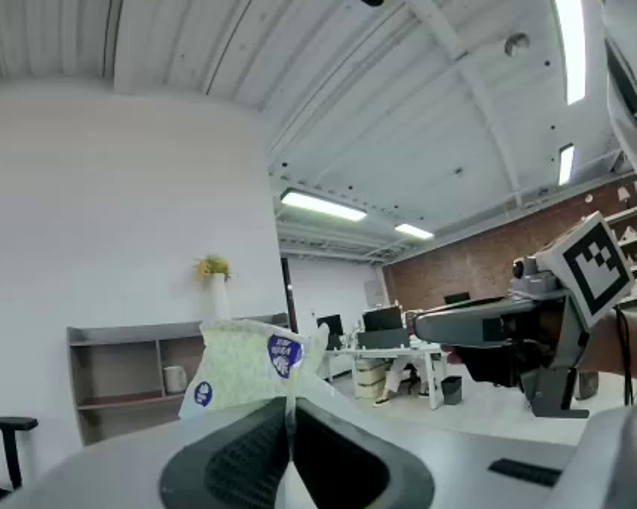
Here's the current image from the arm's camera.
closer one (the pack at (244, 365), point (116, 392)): pack at (244, 365)
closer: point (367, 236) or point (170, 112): point (170, 112)
